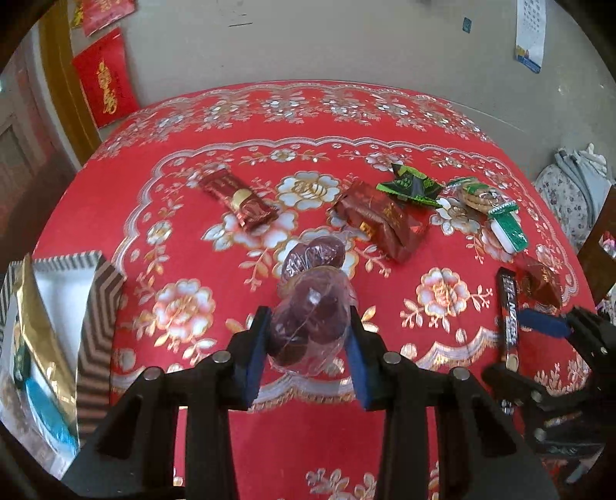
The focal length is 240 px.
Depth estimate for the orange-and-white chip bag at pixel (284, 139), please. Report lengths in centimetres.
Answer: not in this picture
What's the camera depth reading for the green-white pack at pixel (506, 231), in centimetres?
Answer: 17.9 centimetres
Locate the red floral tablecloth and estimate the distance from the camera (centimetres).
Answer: (185, 239), 18.0 centimetres
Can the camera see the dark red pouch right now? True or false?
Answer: true
